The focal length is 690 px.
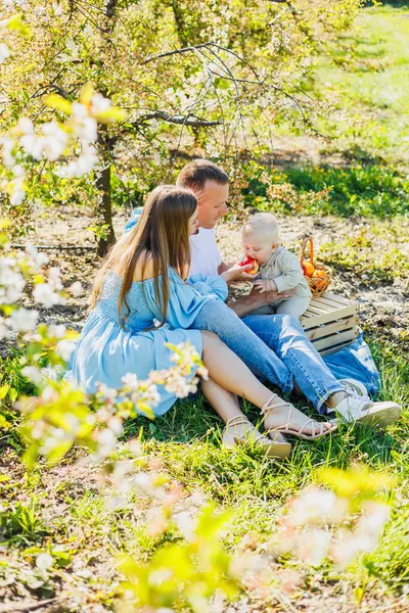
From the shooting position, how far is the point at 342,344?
4.02 metres

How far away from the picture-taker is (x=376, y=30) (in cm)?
1631

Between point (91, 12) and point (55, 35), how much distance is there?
14.0 inches

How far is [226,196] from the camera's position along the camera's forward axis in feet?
12.5

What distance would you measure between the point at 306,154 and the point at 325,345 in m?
4.47

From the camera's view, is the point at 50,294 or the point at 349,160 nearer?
the point at 50,294

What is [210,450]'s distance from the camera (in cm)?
302

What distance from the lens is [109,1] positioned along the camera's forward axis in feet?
15.4

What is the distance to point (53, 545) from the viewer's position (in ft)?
8.31

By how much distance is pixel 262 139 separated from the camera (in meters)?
8.06

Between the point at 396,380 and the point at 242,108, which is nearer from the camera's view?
the point at 396,380

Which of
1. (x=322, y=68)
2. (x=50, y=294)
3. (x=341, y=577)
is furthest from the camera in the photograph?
(x=322, y=68)

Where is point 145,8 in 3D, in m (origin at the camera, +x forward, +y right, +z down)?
(5.11, -0.44, -2.22)

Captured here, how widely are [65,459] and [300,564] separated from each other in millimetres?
1177

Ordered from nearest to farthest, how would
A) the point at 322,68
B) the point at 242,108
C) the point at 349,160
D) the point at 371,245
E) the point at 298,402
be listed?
the point at 298,402
the point at 242,108
the point at 371,245
the point at 349,160
the point at 322,68

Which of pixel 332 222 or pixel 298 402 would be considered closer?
pixel 298 402

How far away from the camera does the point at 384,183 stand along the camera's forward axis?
6773 millimetres

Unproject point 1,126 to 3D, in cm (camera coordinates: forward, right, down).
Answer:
(391, -116, -103)

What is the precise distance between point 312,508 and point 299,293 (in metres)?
1.42

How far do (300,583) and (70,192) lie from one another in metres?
3.35

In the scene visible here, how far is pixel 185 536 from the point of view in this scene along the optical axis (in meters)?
2.46

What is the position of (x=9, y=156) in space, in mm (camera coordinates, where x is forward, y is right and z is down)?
(2158, -612, -471)

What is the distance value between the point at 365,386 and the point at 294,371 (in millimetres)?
498
